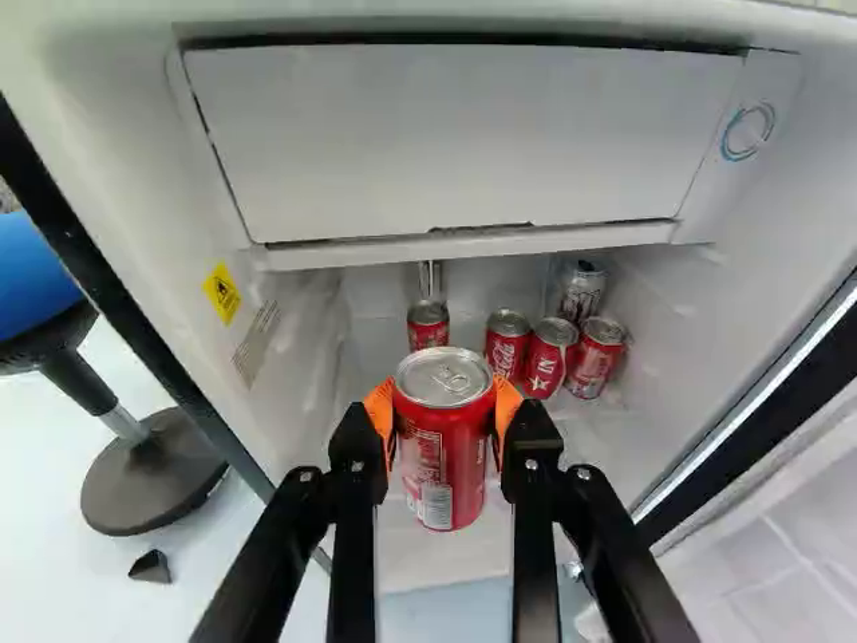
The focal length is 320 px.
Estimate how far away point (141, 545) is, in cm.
62.1
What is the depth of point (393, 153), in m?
0.195
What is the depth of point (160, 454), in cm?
68.2
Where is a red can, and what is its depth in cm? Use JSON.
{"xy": [445, 462], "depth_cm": 14.6}
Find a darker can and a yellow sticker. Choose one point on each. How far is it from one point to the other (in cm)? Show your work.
Darker can: pixel (583, 291), depth ≈ 40.6 cm
Yellow sticker: pixel (222, 294), depth ≈ 20.1 cm
Difference across the image ≈ 31.9 cm
Depth difference = 40.6 - 20.1 = 20.5 cm
Distance = sqrt(difference across the image^2 + depth difference^2) = sqrt(31.9^2 + 20.5^2) = 37.9 cm
